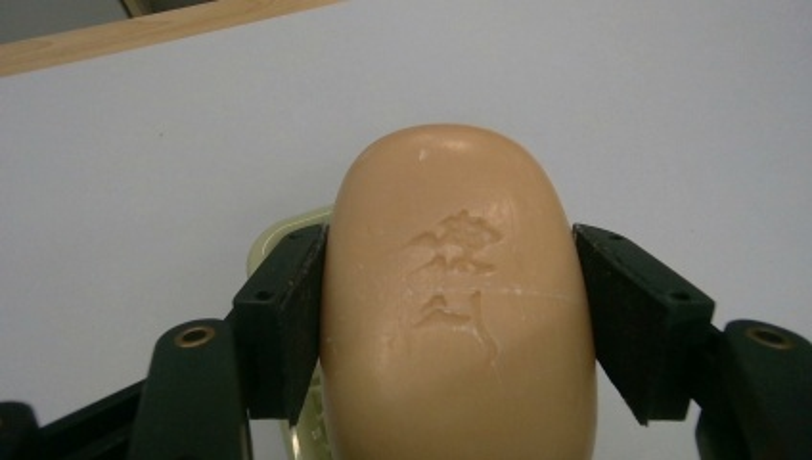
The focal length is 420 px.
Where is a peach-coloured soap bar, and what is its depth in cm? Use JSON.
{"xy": [458, 355], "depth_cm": 7.2}
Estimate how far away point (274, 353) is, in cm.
6.8
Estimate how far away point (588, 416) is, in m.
0.077
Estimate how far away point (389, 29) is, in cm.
29.2
